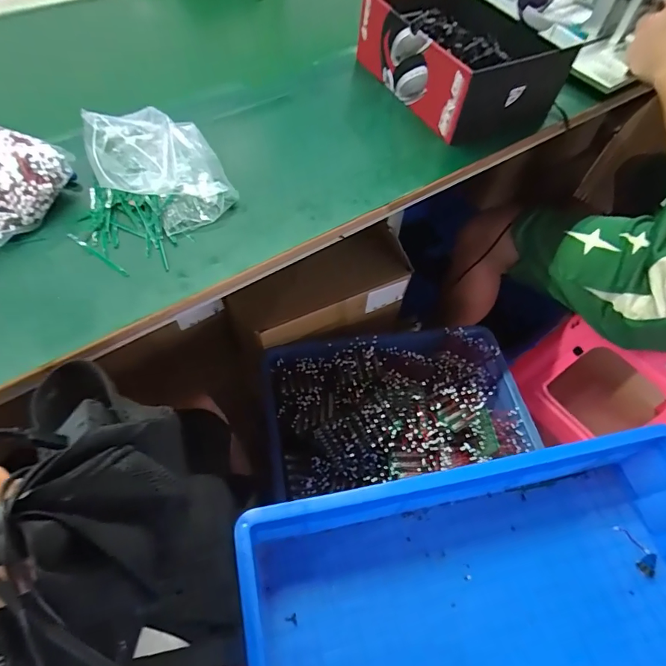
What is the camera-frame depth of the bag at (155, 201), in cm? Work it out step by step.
Edge pixels: (127, 114), (127, 275)
Real size parallel to the image plane ≈ 17.2 cm
Size in the image = 275 − 114 = 161 px
Focal length ≈ 430 px
Depth = focal length × real size ÷ size in the image = 430 × 17.2 ÷ 161 = 45.9 cm
